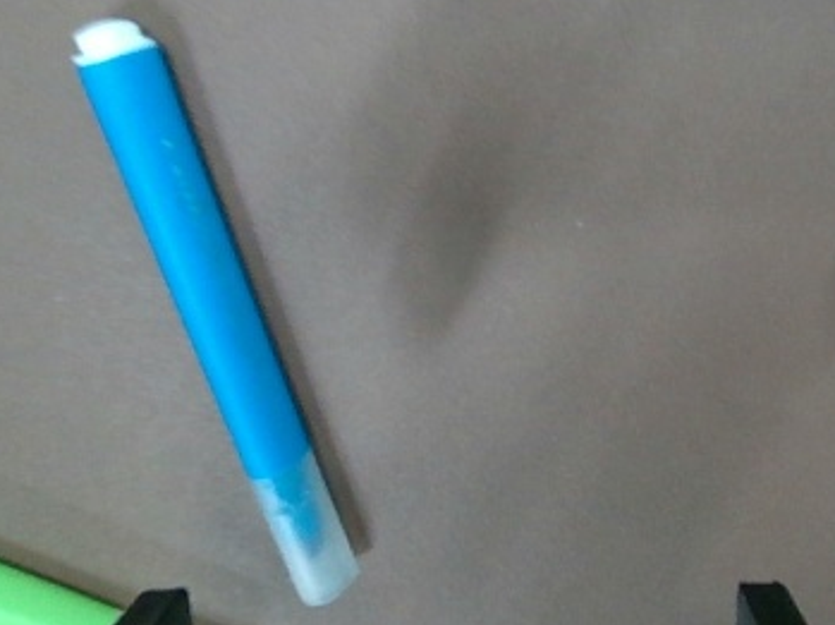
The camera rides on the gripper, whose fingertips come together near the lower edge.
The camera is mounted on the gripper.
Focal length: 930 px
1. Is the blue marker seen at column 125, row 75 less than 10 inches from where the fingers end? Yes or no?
Yes
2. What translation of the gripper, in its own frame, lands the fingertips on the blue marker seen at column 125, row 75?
2.5 inches to the left / 3.7 inches up / 0.7 inches forward
